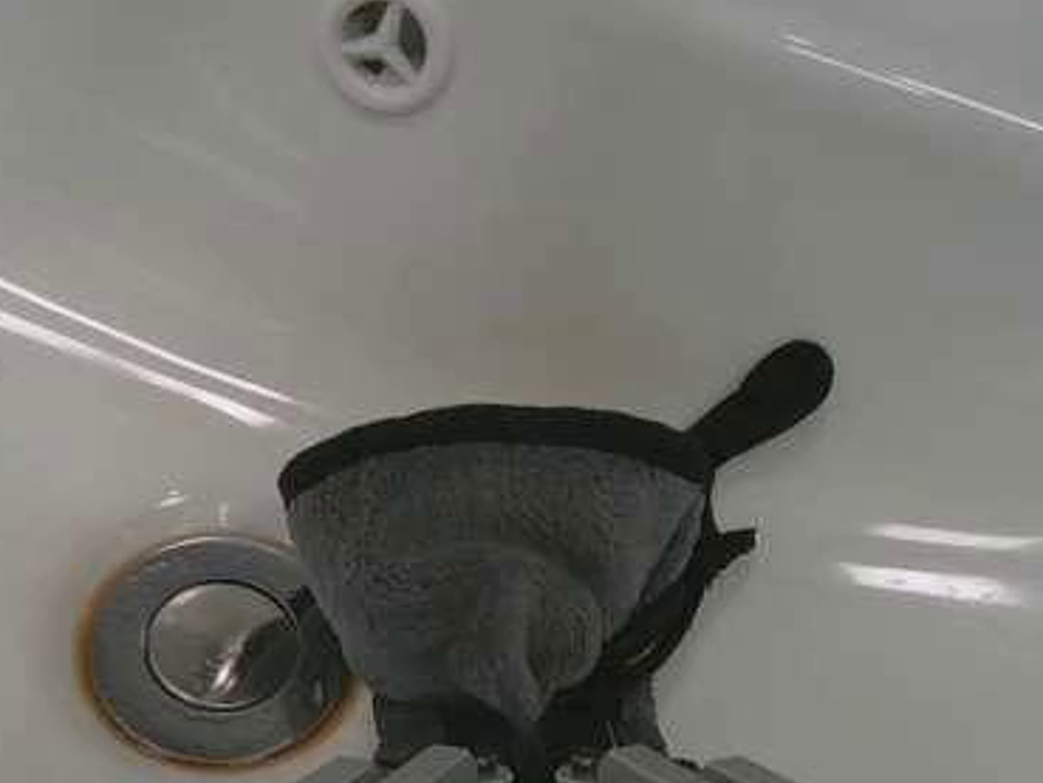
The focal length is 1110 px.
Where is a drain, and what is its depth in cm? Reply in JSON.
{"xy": [210, 654], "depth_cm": 26.2}
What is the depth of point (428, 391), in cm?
27.3
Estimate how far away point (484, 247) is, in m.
0.256
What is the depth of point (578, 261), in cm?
25.3
